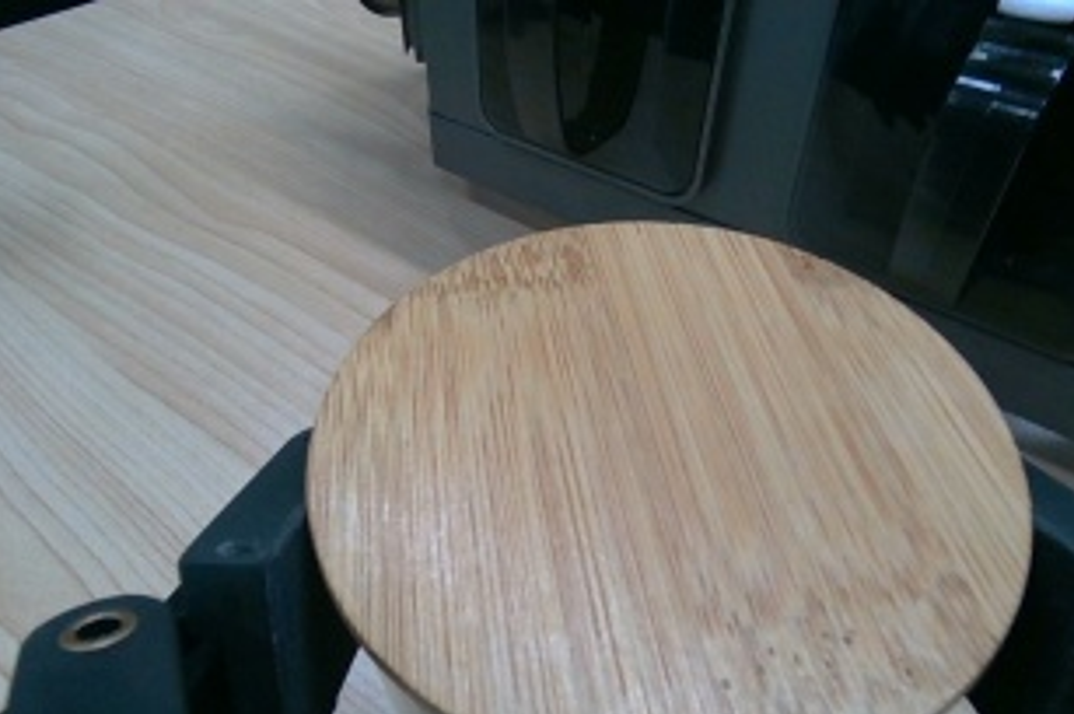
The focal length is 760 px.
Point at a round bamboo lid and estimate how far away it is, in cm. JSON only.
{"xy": [673, 498], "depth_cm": 5.8}
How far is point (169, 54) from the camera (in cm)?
39.5
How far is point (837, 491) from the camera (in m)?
0.058
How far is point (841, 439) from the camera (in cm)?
6.1
